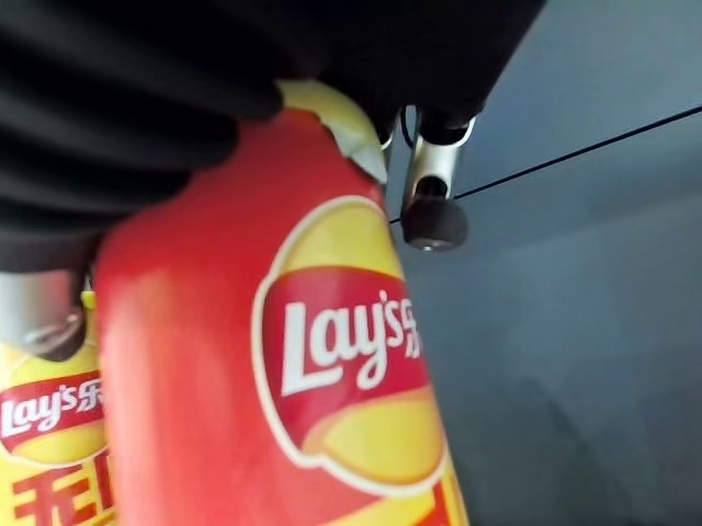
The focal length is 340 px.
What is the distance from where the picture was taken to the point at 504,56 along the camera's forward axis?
0.068 meters

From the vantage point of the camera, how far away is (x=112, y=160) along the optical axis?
47 millimetres

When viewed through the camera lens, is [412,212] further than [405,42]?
Yes

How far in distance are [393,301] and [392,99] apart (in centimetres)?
4.5

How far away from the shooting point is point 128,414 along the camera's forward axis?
0.058 meters

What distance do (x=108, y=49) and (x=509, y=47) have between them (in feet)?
0.220

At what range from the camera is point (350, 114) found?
6.9 centimetres

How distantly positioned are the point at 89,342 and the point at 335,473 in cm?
10.7

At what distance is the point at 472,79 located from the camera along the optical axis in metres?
0.073

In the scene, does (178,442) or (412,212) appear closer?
(178,442)

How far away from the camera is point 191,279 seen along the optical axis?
0.055 metres

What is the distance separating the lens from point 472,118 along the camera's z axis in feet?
0.363

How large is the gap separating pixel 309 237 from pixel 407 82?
40 millimetres

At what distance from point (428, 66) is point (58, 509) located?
158 mm

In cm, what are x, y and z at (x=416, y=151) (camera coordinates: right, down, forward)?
(2.8, -4.4, 11.8)

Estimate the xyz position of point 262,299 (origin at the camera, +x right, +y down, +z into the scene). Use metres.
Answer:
(-0.012, 0.003, 0.056)

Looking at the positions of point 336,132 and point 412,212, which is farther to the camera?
point 412,212

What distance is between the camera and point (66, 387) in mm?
115

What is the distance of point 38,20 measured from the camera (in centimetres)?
3.5

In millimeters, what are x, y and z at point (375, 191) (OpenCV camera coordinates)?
(9, -18, 72)
